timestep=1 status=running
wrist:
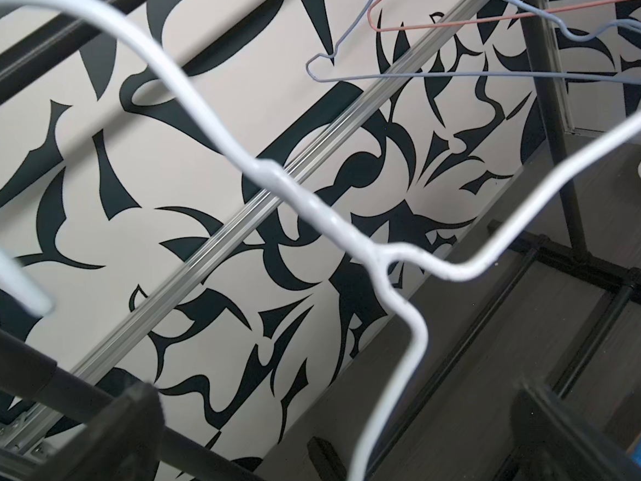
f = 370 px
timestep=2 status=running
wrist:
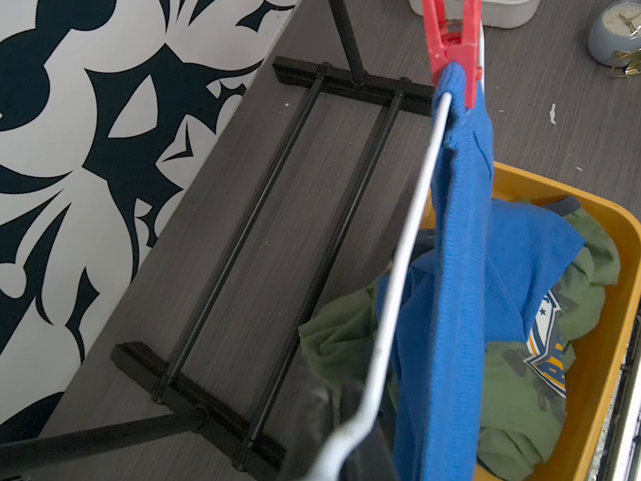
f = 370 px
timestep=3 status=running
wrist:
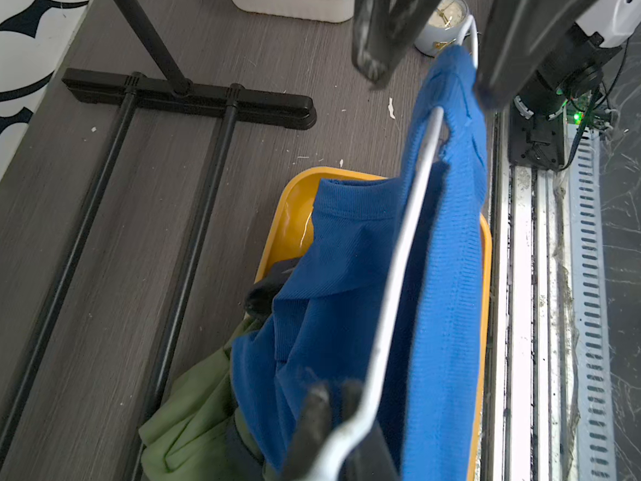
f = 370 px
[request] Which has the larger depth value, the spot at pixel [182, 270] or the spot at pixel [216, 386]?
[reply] The spot at pixel [182, 270] is more distant.
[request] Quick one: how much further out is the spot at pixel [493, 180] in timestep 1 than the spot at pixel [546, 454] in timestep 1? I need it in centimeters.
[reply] About 79.5 cm further away.
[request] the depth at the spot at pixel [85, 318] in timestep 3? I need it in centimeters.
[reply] The depth is 49.0 cm.
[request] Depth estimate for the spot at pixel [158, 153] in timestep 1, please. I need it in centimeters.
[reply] Close to 51.9 cm.
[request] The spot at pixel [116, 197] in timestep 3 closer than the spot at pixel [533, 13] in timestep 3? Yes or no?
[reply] no
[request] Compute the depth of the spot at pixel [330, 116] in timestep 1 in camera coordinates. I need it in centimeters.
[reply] I'd estimate 63.3 cm.
